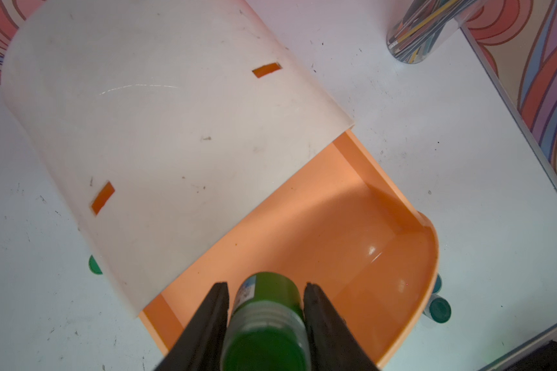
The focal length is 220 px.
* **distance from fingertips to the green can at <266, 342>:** 2.5 centimeters.
